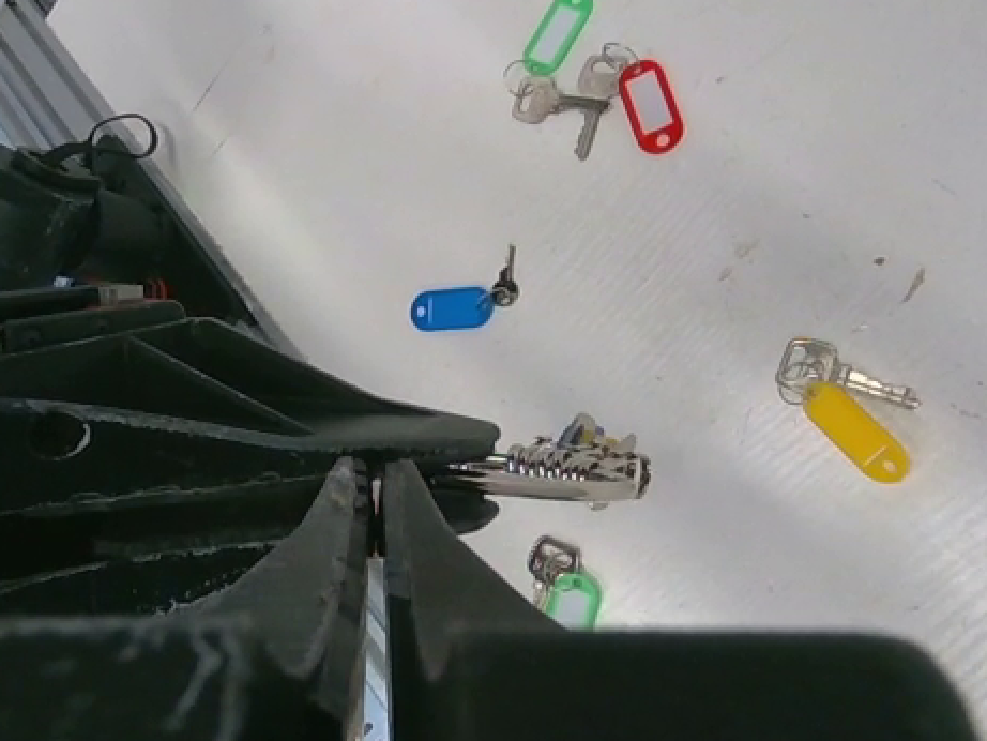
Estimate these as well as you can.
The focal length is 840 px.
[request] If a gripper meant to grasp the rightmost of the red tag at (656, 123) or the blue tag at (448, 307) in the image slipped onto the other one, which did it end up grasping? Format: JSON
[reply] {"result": "the blue tag"}
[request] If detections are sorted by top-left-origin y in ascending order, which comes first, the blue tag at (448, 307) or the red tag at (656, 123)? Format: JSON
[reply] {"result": "the red tag"}
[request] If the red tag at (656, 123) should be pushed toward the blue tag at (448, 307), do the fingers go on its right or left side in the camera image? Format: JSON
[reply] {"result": "right"}
